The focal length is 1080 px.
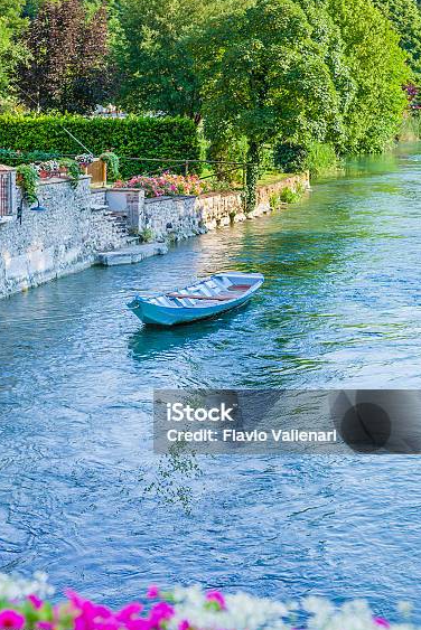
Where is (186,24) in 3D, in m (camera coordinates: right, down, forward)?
(-1.08, -13.01, 48.07)

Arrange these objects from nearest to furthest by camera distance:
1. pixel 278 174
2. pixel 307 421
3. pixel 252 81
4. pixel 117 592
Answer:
pixel 117 592 < pixel 307 421 < pixel 252 81 < pixel 278 174

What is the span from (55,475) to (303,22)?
29378 mm

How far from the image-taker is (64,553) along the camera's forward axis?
1107cm

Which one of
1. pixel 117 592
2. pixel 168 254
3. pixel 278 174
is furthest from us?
pixel 278 174

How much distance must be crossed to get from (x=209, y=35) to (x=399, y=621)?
111 feet

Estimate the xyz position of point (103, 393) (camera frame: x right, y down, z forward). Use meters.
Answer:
(-1.66, 1.21, 16.70)

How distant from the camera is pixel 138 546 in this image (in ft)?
36.6

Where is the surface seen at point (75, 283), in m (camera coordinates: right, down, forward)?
(-3.21, -0.75, 25.59)

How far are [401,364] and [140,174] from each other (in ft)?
73.9

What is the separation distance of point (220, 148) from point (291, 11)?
18.9 feet

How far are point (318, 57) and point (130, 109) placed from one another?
39.3ft

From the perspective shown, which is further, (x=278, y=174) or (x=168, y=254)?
(x=278, y=174)

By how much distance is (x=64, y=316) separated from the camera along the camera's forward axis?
2202 centimetres

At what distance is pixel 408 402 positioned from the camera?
16.2 m

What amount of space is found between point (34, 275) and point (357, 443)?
1231cm

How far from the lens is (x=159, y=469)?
13472 millimetres

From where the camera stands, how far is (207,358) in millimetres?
19006

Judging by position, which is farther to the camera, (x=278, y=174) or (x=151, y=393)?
(x=278, y=174)

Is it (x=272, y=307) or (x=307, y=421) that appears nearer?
(x=307, y=421)

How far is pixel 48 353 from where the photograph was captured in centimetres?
1910

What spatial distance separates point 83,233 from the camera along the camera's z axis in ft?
90.5

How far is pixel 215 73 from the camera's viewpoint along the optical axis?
134ft
